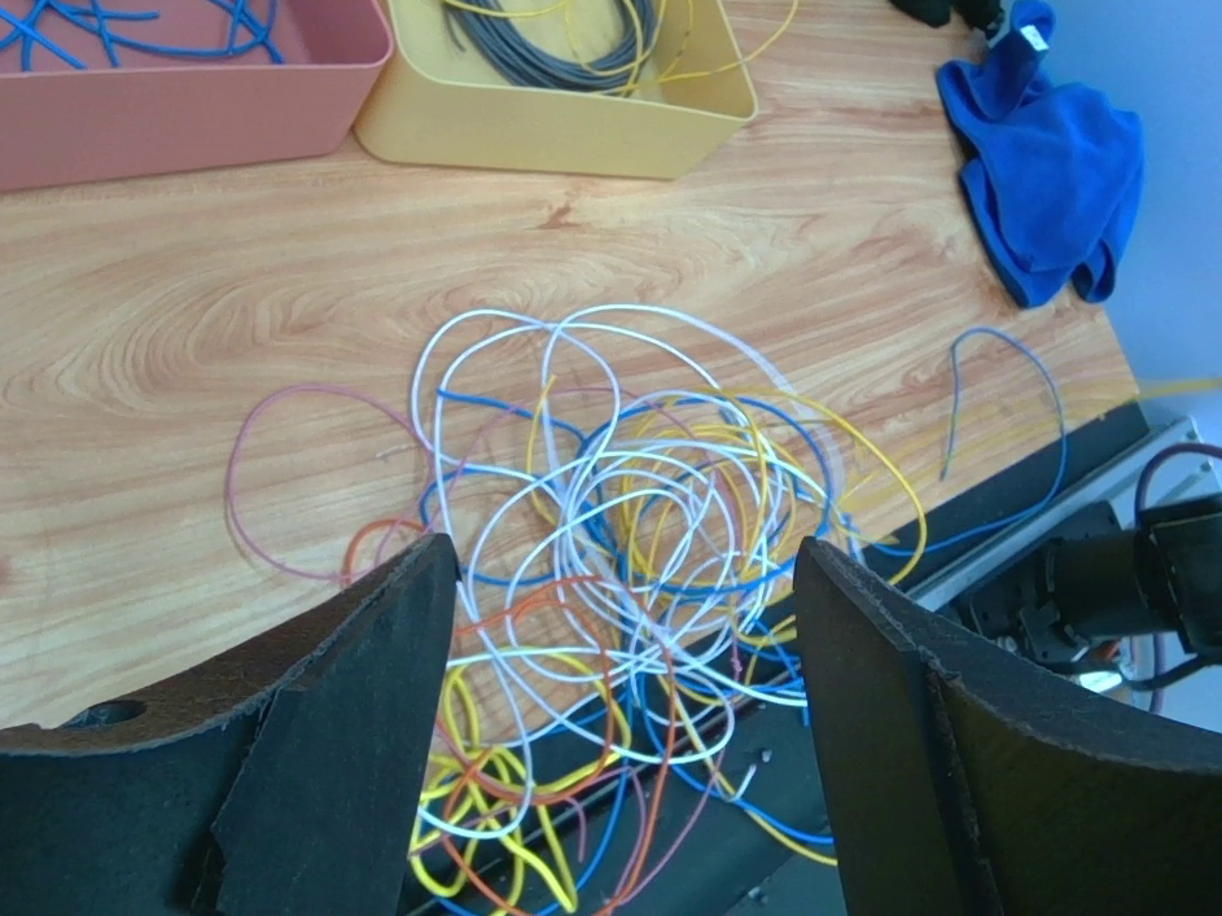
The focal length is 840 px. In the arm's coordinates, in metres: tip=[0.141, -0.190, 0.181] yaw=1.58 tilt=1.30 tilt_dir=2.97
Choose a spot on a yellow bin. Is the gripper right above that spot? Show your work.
Yellow bin: pixel (446, 114)
Going straight down, the gripper lands at: (348, 664)
Error right in the picture ≈ -0.001 m
Error up in the picture ≈ 0.204 m
Picture right, in the arm's axes = (cos(yaw), sin(yaw)) = (cos(1.58), sin(1.58)) = (-0.009, 1.000)
Picture up, in the arm's axes = (-sin(yaw), cos(yaw)) = (-1.000, -0.009)
Move = error right · picture right + error up · picture up = -0.001 · (-0.009, 1.000) + 0.204 · (-1.000, -0.009) = (-0.204, -0.003) m
New position = tip + move = (0.141, -0.190) + (-0.204, -0.003) = (-0.063, -0.193) m
Length of the move = √((-0.204)² + (-0.003)²) = 0.204 m
Lined up (within 0.02 m)? 0.204 ≥ 0.02, so no
